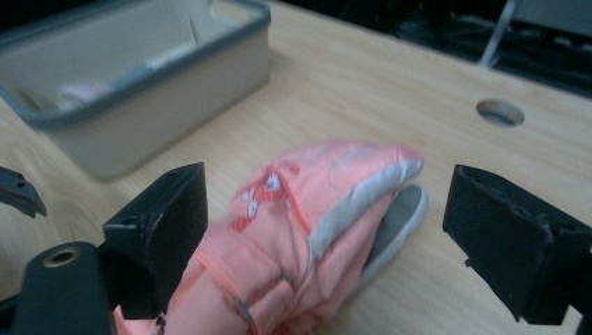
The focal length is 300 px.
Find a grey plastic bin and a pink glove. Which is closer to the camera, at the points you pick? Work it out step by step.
Grey plastic bin: at (200, 53), depth ≈ 29.0 cm
Pink glove: at (272, 275), depth ≈ 14.1 cm
Depths: 14.1 < 29.0
Answer: pink glove
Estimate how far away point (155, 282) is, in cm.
6.5
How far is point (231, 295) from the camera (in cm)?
13.4
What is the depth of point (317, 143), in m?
0.321
